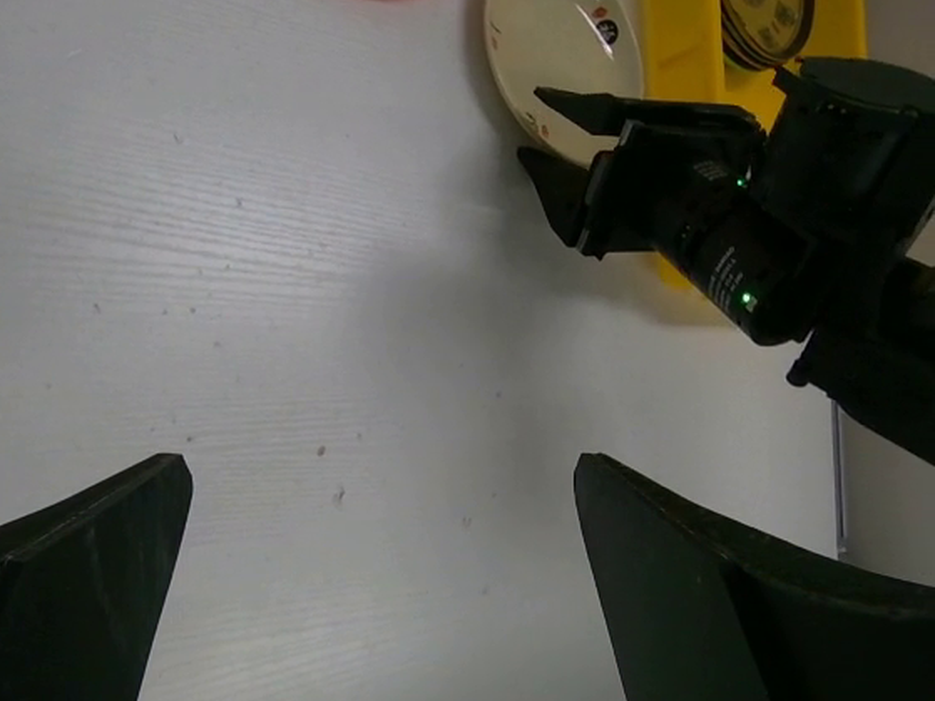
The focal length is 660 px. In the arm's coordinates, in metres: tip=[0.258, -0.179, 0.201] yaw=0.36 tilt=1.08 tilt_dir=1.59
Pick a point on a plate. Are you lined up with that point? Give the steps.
Plate: pixel (557, 35)
Spot straight below the gripper: (178, 462)
Gap right in the image ≈ 0.248 m
Gap up in the image ≈ 0.296 m
Image right, in the arm's axes = (cos(yaw), sin(yaw)) = (cos(0.36), sin(0.36)) = (0.936, 0.352)
Image up, in the arm's axes = (-sin(yaw), cos(yaw)) = (-0.352, 0.936)
Move = gap right × image right + gap up × image up = 0.248 × (0.936, 0.352) + 0.296 × (-0.352, 0.936) = (0.128, 0.364) m
New position = tip + move = (0.258, -0.179) + (0.128, 0.364) = (0.386, 0.185) m
Length of the move = √(0.128² + 0.364²) = 0.386 m
Lined up (within 0.02 m)? 0.386 ≥ 0.02, so no
